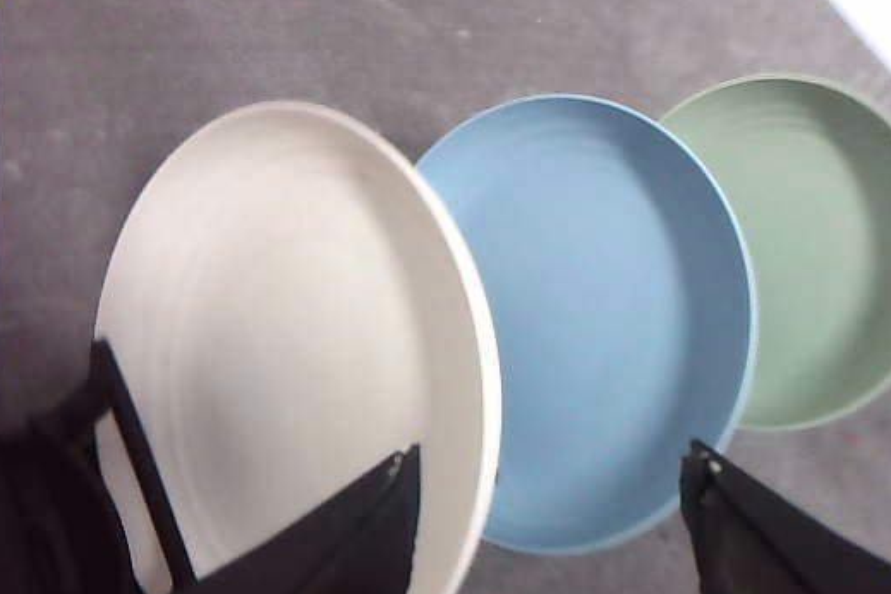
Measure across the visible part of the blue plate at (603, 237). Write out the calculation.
Actual size ≈ 18.8 cm
Edge pixels: (563, 97), (640, 531)
Size in pixels = √((640 - 563)² + (531 - 97)²) = 441 px
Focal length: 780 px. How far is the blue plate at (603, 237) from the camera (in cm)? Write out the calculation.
Distance = focal length × actual size / size in pixels = 780 × 18.8 / 441 = 33.3 cm
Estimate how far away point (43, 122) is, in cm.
41.4
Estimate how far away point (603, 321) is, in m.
0.353
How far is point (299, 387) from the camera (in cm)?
29.0
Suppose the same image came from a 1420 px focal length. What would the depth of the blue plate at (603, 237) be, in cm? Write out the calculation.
Distance = focal length × actual size / size in pixels = 1420 × 18.8 / 441 = 60.5 cm
